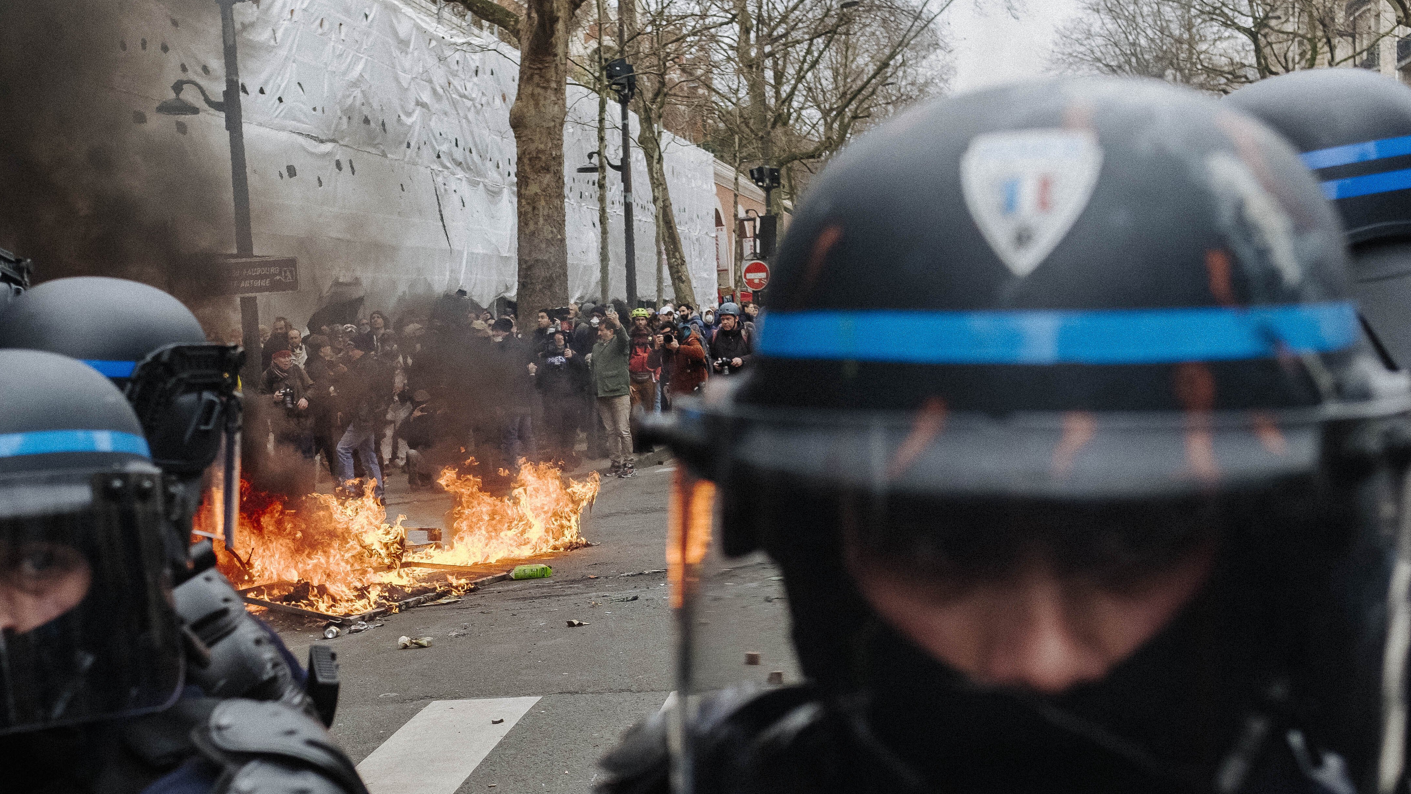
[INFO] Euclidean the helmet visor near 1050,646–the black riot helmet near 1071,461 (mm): 79
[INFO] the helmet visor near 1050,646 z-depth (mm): 1008
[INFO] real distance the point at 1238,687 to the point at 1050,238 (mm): 208
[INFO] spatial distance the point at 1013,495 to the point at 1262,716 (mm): 143
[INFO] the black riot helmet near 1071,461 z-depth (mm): 997
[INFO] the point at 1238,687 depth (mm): 1008
